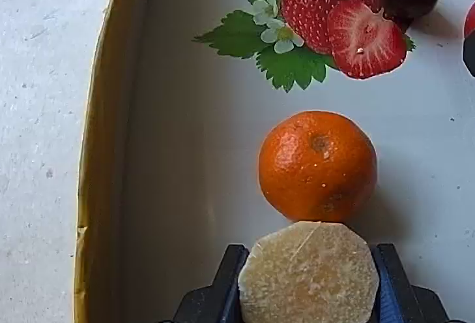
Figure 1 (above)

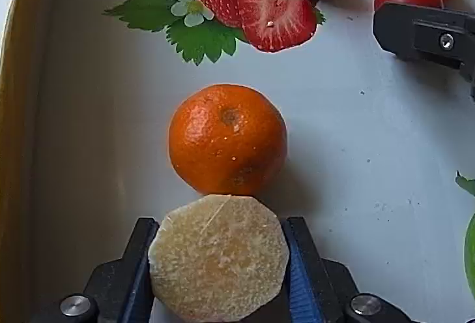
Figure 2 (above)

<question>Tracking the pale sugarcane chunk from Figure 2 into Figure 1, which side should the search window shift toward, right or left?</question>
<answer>Right.</answer>
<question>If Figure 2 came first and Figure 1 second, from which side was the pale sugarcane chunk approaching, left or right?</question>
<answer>Left.</answer>
